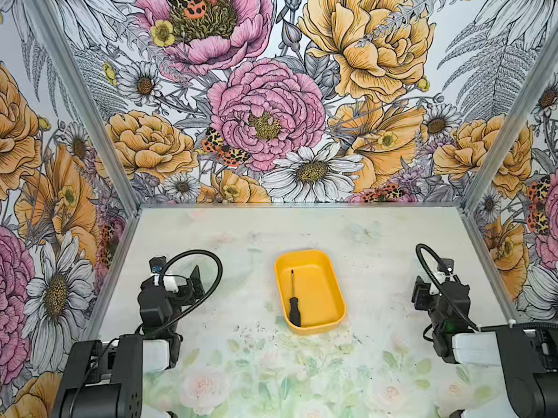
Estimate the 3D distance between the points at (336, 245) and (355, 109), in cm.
41.3
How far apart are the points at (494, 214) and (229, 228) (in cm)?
86.6
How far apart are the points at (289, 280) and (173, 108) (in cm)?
59.3
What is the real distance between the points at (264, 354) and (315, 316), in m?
0.167
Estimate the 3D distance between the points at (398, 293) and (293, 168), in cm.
51.2
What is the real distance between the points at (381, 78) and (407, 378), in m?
0.776
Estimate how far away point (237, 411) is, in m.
0.815
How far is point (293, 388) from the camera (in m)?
0.849
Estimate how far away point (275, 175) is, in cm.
119.0
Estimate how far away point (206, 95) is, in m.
0.972
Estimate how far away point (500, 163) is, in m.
1.101
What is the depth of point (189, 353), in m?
0.904
